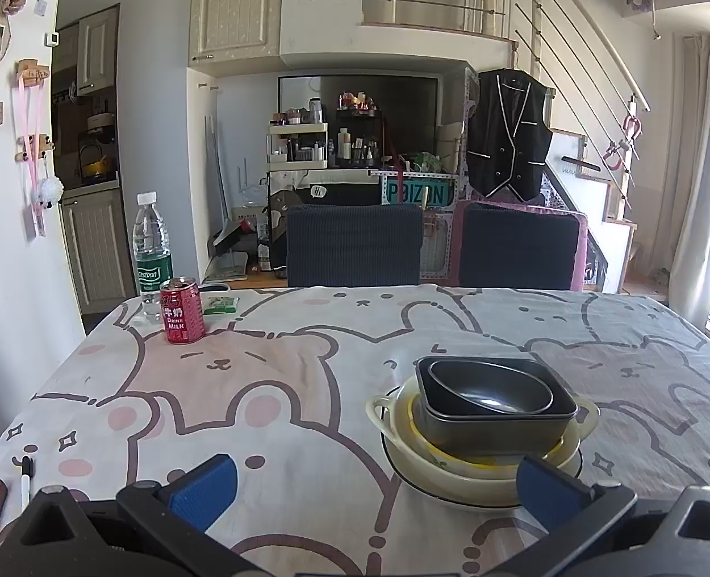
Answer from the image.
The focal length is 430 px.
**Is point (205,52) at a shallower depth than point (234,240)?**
yes

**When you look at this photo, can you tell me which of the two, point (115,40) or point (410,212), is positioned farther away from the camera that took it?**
point (115,40)

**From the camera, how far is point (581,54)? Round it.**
2.0 metres

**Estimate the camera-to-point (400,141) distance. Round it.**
2.6 metres

